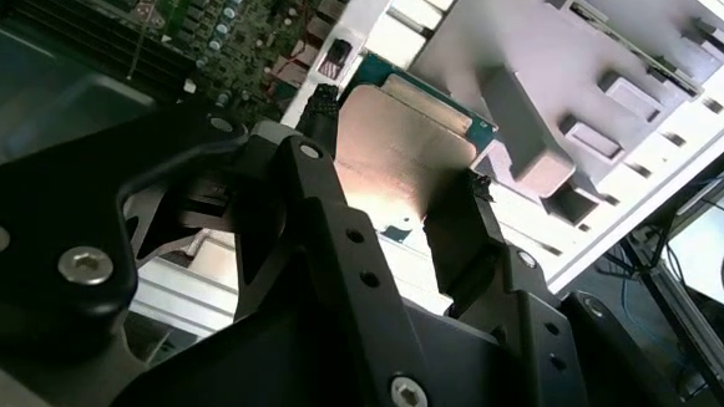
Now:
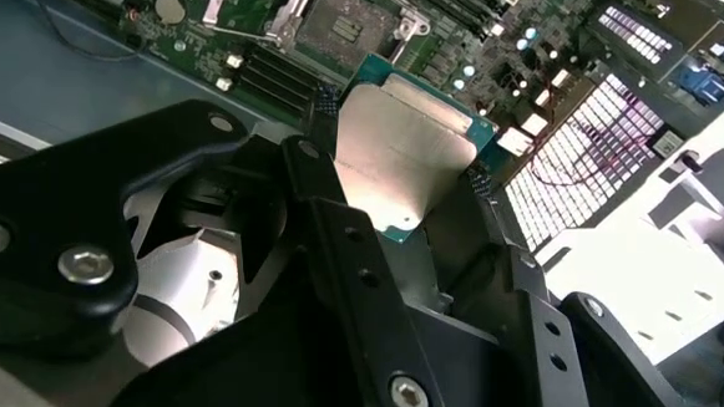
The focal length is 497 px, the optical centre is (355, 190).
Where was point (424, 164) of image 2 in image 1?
moved
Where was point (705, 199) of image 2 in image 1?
hidden
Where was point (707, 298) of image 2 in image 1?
[555, 252]
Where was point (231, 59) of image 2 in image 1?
out of view
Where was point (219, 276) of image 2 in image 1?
hidden
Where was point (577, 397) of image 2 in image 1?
on the gripper
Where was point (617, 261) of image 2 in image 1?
hidden
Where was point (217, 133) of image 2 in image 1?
on the gripper
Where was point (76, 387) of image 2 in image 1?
on the gripper
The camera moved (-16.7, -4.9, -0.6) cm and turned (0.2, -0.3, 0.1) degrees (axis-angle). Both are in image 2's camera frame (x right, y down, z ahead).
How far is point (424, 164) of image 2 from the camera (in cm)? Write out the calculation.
In image 1: it moved, so can't triangulate
Estimated depth ≈ 14.8 cm
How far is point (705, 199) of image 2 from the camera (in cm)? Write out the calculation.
In image 1: hidden, so can't triangulate
Estimated depth ≈ 44.8 cm
